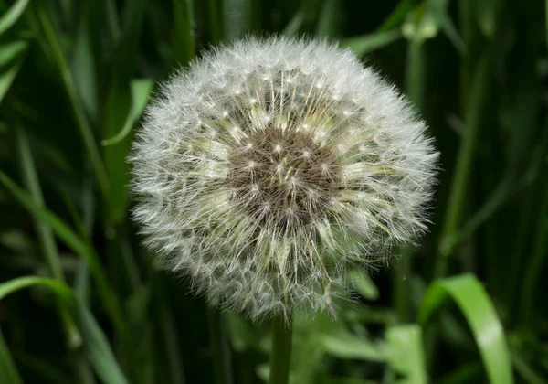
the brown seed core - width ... 16 mm
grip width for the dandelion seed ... 44 mm
